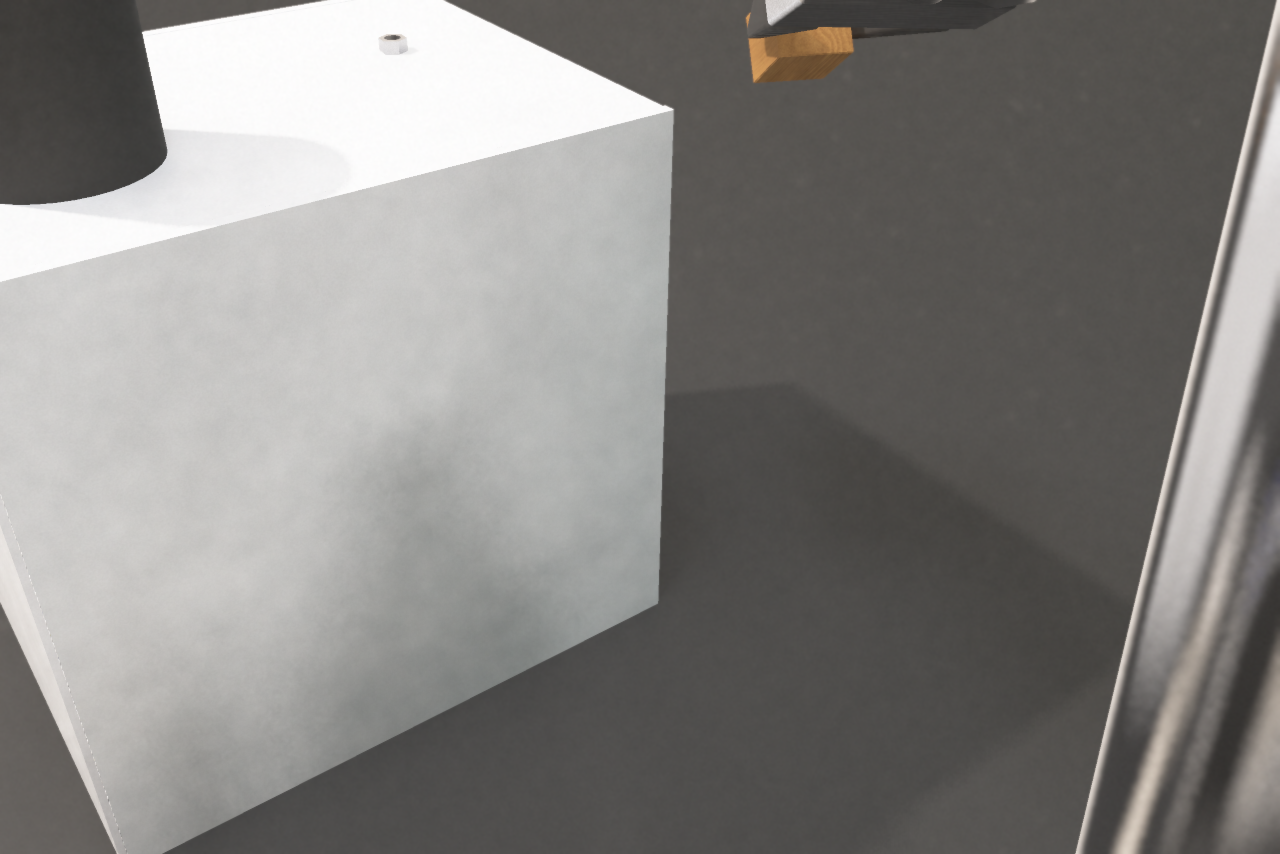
Q1. between the nut seen at 393,44 and the surface at 1211,611 which is further from camera
A1. nut seen at 393,44

Q2. How far is the surface at 529,123 from where the picture was taken? Give it in cm. No need to be exact.
A2. 56

Q3. What distance separates the surface at 942,236 from the camera? Give it in cm. No need to be exact.
A3. 117

Q4. distance from camera to the surface at 583,686? Give it in cm. No need to be exact.
A4. 69

Q5. Tell me how far into the scene the surface at 396,274 sits, measured from the camera. Give it in cm. No need to be exact.
A5. 52

Q6. From the camera's point of view, which is nearer: the surface at 73,580 or the surface at 778,432?
A6. surface at 73,580

